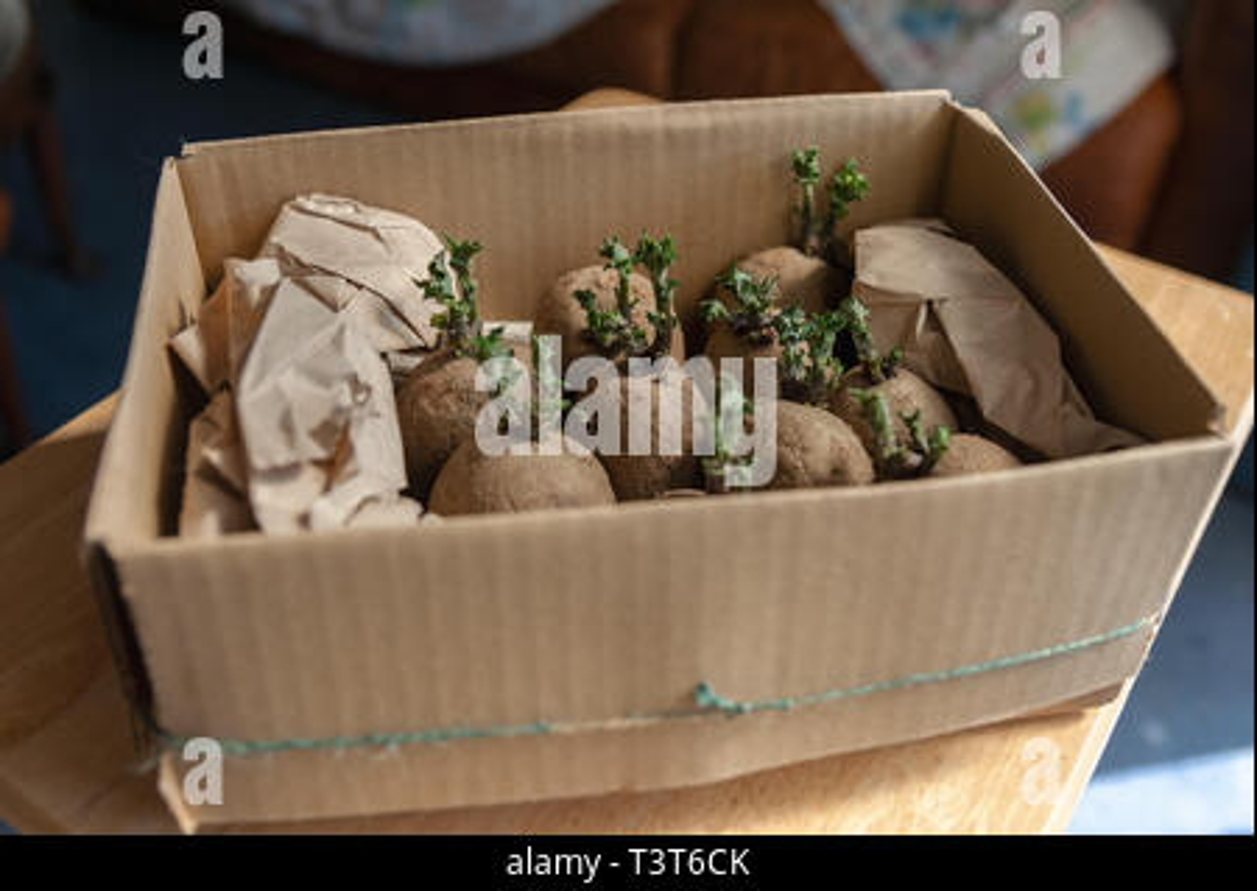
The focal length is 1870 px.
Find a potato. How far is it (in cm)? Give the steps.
Location: (518, 481)
Edge pixels: (434, 484), (610, 481)
Apparent size = √((610 − 434)² + (484 − 481)²) = 176 px
True size ≈ 5.9 cm
Distance from the camera = focal length × true size ÷ apparent size = 1870 × 5.9 ÷ 176 = 62.7 cm
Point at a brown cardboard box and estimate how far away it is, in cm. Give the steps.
Location: (674, 571)
Edge pixels: (96, 562), (1236, 437)
Apparent size = √((1236 − 96)² + (562 − 437)²) = 1147 px
True size ≈ 35.9 cm
Distance from the camera = focal length × true size ÷ apparent size = 1870 × 35.9 ÷ 1147 = 58.5 cm
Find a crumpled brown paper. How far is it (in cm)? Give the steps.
Location: (308, 372)
Edge pixels: (261, 526), (358, 205)
Apparent size = √((358 − 261)² + (526 − 205)²) = 335 px
True size ≈ 11.5 cm
Distance from the camera = focal length × true size ÷ apparent size = 1870 × 11.5 ÷ 335 = 64.2 cm
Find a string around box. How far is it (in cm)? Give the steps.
Location: (705, 708)
Edge pixels: (160, 741), (1157, 615)
Apparent size = √((1157 − 160)² + (741 − 615)²) = 1005 px
True size ≈ 31.4 cm
Distance from the camera = focal length × true size ÷ apparent size = 1870 × 31.4 ÷ 1005 = 58.4 cm
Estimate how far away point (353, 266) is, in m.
0.708
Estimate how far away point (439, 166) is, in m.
0.740
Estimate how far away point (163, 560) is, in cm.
53.4
